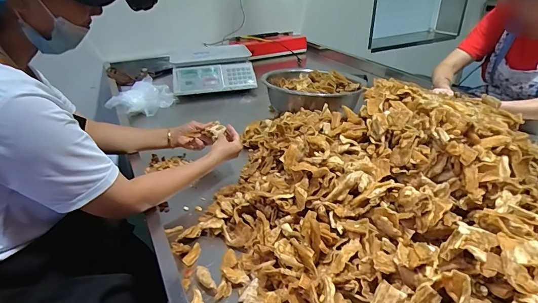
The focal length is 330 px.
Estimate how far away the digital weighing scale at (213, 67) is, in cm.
140.6
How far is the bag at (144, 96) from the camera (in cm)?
116.2
